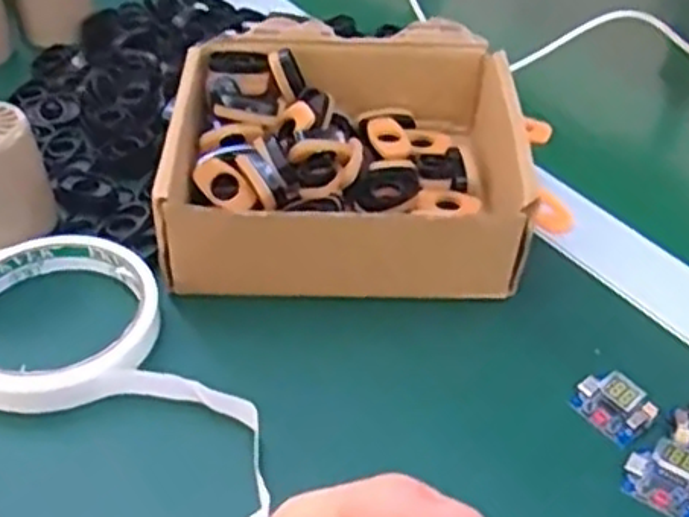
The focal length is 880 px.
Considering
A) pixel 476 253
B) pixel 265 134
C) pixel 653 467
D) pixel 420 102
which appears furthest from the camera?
pixel 420 102

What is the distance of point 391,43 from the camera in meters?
0.47

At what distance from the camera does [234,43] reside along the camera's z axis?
1.539 feet

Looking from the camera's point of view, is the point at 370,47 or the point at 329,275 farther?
the point at 370,47

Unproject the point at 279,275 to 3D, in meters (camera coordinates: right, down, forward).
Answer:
(-0.030, 0.008, 0.396)

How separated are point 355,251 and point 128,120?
0.17 metres

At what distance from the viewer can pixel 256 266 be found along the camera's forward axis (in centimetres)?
39.3

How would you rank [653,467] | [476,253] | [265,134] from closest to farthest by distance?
[653,467] < [476,253] < [265,134]

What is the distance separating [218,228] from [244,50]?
5.29 inches

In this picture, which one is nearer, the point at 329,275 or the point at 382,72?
the point at 329,275

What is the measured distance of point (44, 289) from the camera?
1.358 feet

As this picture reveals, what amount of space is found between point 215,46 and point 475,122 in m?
0.15

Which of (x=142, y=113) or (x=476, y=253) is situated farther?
(x=142, y=113)

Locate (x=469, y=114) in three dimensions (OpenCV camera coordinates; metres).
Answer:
(0.070, -0.081, 0.494)

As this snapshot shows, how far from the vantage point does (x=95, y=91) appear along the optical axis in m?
0.50

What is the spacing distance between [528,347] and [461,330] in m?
0.03

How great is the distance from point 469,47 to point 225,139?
0.469 ft

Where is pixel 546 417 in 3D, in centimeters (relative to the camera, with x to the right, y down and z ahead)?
(8.4, 6.6, 36.2)

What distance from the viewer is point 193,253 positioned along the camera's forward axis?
389 mm

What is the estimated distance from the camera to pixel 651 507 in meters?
0.33

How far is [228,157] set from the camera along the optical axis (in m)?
0.44

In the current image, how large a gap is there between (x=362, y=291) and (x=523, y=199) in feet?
0.27

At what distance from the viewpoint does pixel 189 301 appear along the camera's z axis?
0.41 meters
